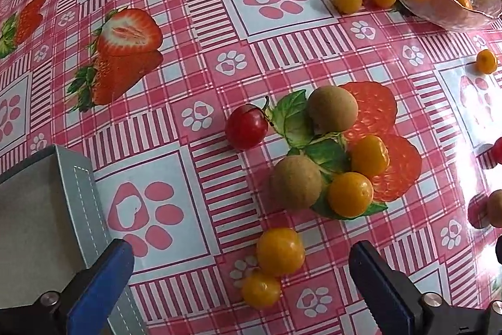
<question>Sweeping a ruler's edge bottom-to-top across the picture, which object does it meet first, the yellow cherry tomato at column 280, row 248 or the brown fruit at column 331, row 107?</question>
<answer>The yellow cherry tomato</answer>
<question>If you faced the camera, which of your ears, left or right, would be farther from the brown fruit at column 331, row 107?</question>
<answer>Right</answer>
<question>If the camera turned away from the brown fruit at column 331, row 107 by mistake, from which edge of the view would the brown fruit at column 331, row 107 leave, right or left?</question>
<answer>Right</answer>
